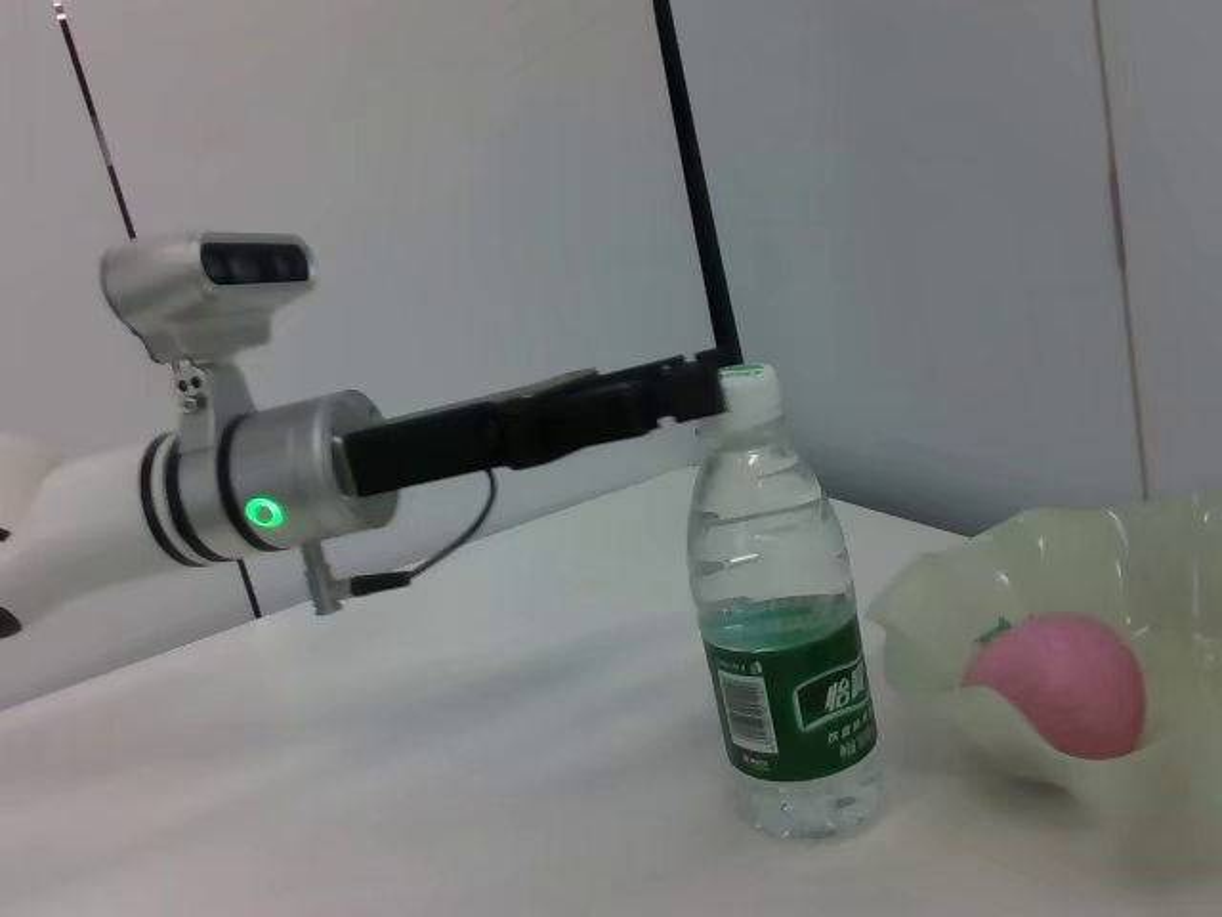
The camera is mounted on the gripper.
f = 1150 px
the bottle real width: 5.8 centimeters
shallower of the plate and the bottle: the bottle
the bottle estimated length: 17.7 centimeters
